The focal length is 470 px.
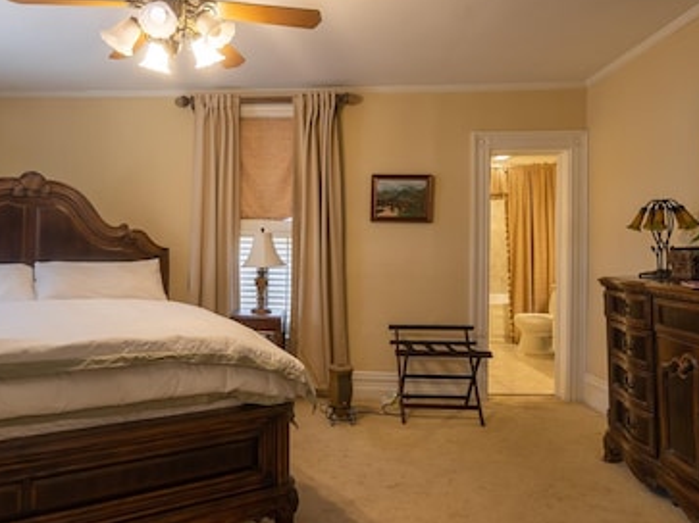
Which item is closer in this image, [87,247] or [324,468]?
[324,468]

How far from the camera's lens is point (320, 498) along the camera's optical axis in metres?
2.27

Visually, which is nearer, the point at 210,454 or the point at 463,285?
the point at 210,454

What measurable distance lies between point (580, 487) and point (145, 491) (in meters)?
2.13

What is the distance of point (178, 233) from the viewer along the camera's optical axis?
3.88 m

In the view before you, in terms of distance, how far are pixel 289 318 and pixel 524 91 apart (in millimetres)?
2606

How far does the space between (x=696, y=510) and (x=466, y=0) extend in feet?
8.44

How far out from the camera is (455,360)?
156 inches

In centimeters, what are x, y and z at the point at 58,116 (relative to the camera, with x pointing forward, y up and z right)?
(374, 125, -252)

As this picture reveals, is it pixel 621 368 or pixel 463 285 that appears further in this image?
pixel 463 285

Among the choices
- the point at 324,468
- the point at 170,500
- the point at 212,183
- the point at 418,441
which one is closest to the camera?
the point at 170,500

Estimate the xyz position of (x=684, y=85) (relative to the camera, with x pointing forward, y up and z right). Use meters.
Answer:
(3.01, 1.02, 1.89)

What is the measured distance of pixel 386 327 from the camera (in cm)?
395

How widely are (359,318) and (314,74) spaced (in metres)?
1.96

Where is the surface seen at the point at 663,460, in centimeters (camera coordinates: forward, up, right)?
(241, -92, 141)

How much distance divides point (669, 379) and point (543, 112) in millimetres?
2339

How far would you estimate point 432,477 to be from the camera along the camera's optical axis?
8.46 feet

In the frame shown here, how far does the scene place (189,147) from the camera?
3.86 meters

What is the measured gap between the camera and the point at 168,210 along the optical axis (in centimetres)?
386

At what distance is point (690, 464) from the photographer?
224cm

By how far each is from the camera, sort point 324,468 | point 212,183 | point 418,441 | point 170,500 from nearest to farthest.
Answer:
point 170,500, point 324,468, point 418,441, point 212,183

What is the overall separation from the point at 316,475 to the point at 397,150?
8.38ft

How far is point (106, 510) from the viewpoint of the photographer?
1.54 meters
